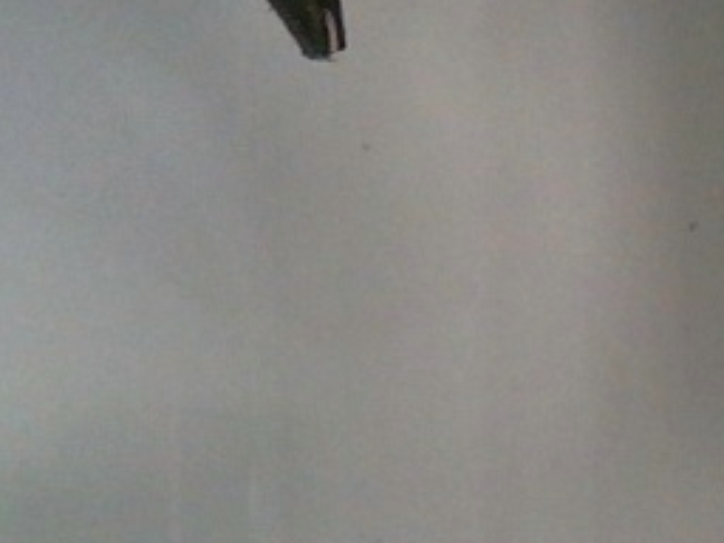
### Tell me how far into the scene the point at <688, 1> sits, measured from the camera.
11 in

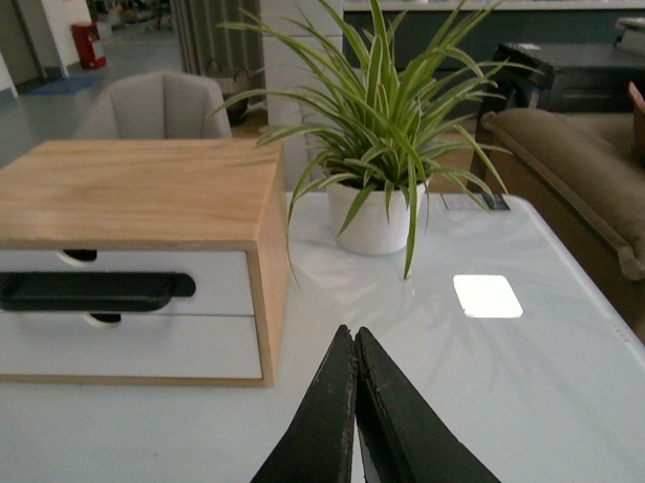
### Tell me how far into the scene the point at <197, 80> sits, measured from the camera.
46 in

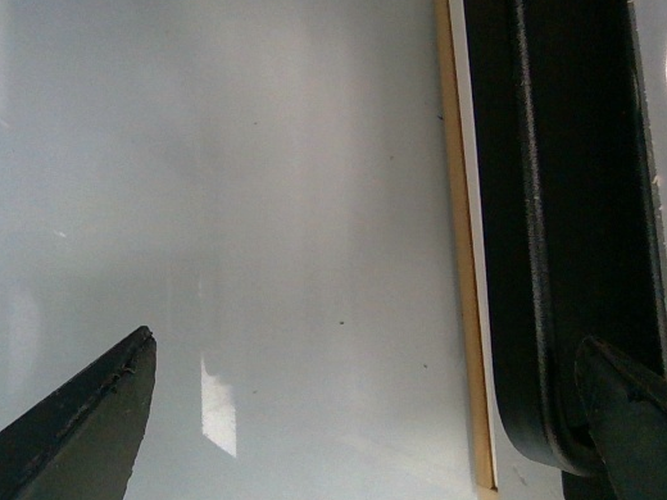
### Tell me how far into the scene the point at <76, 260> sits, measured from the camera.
8 in

